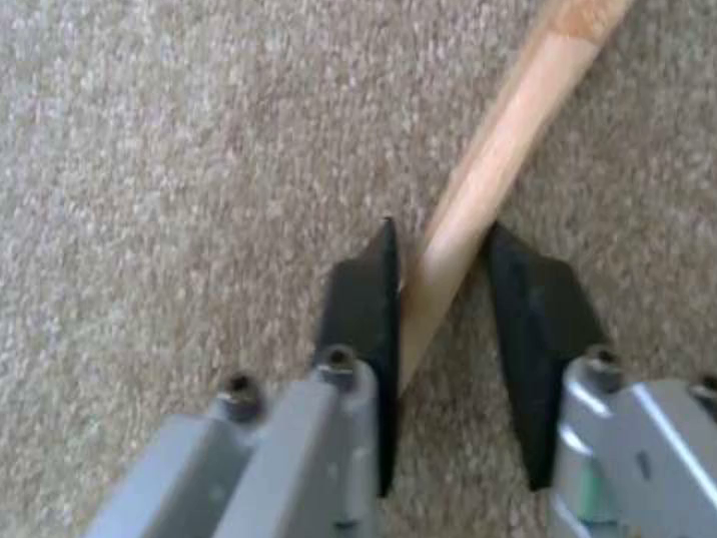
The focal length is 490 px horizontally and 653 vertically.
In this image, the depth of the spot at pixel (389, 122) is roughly 133 millimetres.
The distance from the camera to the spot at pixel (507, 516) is 112 millimetres.
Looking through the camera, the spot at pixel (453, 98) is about 128 millimetres away.
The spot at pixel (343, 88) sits 138 millimetres from the camera.
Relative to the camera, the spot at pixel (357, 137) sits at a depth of 135 millimetres.
